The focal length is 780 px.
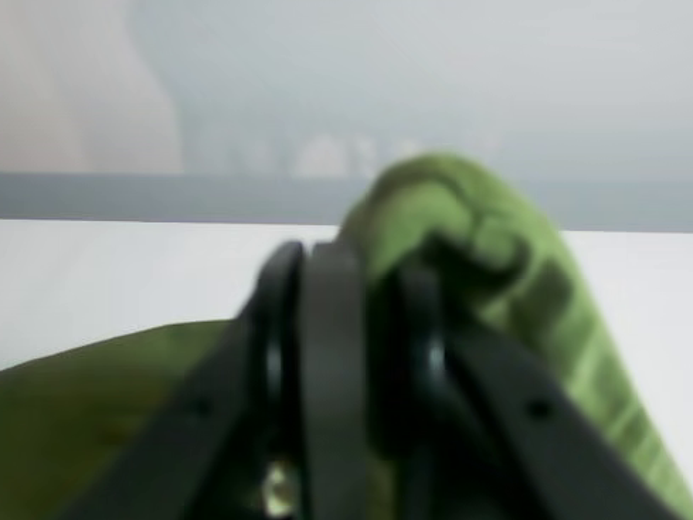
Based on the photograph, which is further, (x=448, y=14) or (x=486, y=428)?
(x=448, y=14)

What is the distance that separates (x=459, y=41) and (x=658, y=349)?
246mm

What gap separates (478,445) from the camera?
81 mm

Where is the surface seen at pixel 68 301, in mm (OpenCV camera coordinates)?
(-194, 30, 551)

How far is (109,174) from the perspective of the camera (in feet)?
2.169

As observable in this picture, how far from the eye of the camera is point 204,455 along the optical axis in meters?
0.076

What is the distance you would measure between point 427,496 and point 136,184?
60.1 cm

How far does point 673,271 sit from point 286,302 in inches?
18.69

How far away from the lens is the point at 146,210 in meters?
0.666

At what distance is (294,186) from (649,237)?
0.278 meters

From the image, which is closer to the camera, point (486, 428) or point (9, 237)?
point (486, 428)

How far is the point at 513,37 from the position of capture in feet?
1.783

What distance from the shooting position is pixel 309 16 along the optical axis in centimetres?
55.0

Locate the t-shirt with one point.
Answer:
(508, 267)

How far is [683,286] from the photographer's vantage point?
50.9 cm

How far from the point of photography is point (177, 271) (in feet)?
1.847

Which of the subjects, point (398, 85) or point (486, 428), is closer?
point (486, 428)

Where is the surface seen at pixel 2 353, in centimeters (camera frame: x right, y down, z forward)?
(-23.0, 6.4, 52.2)
